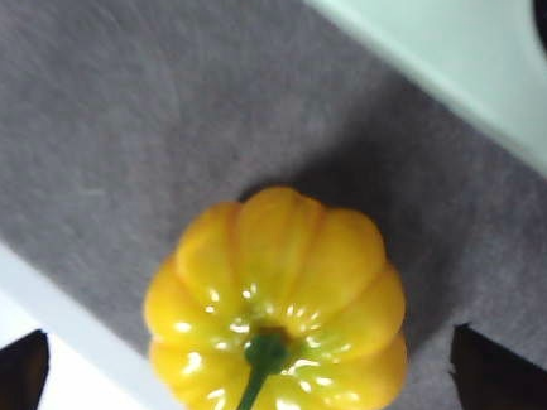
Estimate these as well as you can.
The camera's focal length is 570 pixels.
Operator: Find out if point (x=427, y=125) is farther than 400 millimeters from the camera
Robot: Nope
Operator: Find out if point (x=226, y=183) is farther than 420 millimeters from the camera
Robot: Nope
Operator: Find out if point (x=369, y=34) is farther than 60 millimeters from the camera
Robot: Yep
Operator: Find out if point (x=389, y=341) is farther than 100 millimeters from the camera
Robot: Yep
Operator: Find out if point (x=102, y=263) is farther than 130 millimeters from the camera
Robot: Yep
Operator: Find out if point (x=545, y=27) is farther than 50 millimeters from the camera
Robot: Yep
